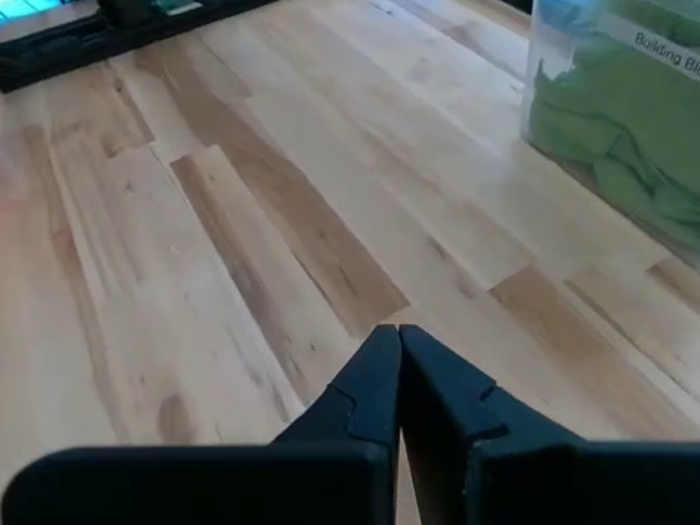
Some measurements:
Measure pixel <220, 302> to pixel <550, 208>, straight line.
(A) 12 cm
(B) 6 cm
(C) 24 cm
C
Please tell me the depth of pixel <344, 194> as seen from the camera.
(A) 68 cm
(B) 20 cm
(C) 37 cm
C
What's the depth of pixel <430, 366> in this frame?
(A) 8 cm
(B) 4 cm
A
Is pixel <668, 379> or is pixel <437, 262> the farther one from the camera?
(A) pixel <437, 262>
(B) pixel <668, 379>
A
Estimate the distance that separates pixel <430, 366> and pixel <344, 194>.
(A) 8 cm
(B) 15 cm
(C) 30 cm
C
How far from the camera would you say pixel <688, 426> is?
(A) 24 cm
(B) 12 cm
A
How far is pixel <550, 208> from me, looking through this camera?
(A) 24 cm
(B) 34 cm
B
